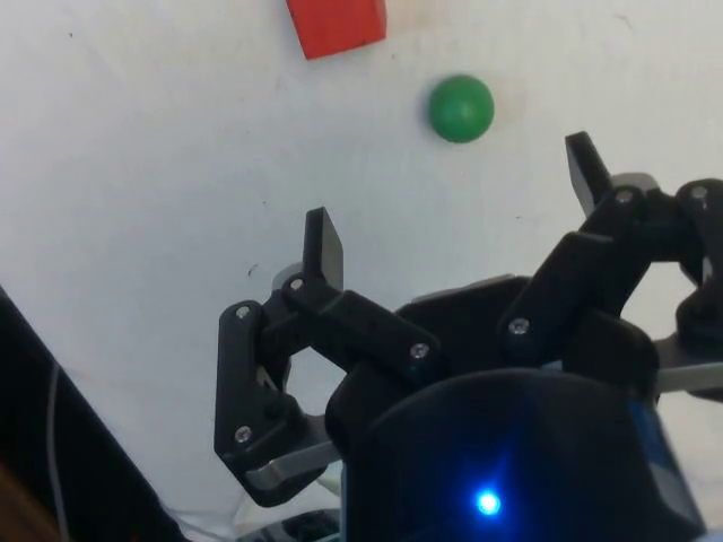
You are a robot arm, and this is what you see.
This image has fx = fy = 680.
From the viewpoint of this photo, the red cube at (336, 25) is 39.8 centimeters away.
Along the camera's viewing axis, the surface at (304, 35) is 40.3 centimeters out.
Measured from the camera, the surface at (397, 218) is 54.4 centimeters away.
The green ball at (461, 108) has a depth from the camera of 44.3 centimeters.
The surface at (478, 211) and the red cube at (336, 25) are 19.7 centimeters apart.
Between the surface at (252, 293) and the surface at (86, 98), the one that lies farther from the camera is the surface at (252, 293).
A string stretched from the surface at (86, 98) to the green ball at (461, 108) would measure 26.4 centimeters.
